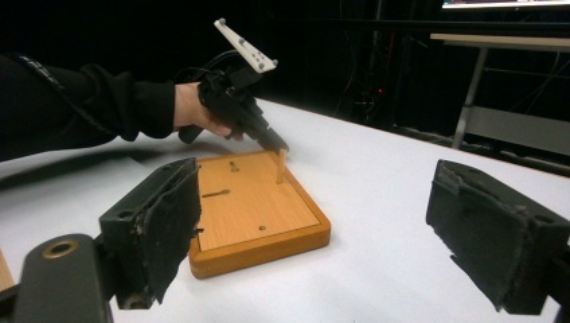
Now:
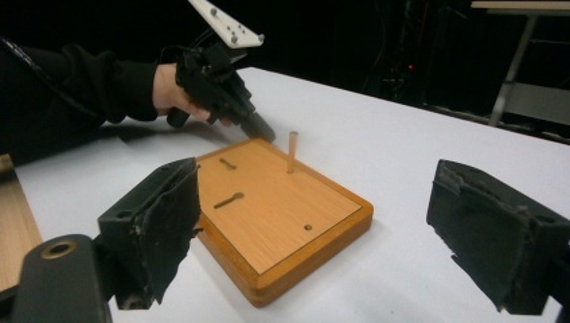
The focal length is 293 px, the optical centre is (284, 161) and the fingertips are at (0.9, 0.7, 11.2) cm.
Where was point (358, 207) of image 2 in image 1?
[316, 223]
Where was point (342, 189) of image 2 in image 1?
[312, 204]
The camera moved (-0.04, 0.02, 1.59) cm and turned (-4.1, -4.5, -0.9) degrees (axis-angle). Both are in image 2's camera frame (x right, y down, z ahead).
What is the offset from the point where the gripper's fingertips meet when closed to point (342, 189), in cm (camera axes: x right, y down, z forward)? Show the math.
In image 1: (312, 204)
Lens distortion: small
Corrected for the turn = (312, 204) rotated by (4.1, 4.5, 0.9) degrees = (335, 184)
Shift in x = 335 - 342 = -7 px, too small to triangulate
Estimated depth ≈ 25.8 cm
Right of the camera = (x - centre x) * depth / focal length = (342 - 284) * 25.8 / 293 = 5.1 cm
Down from the camera = (y - centre y) * depth / focal length = (189 - 161) * 25.8 / 293 = 2.5 cm
From the fingertips = (right, down, depth) - fingertips = (5.1, 2.5, 25.8) - (0.9, 0.7, 11.2) = (4.2, 1.8, 14.6) cm
Between the fingers? no
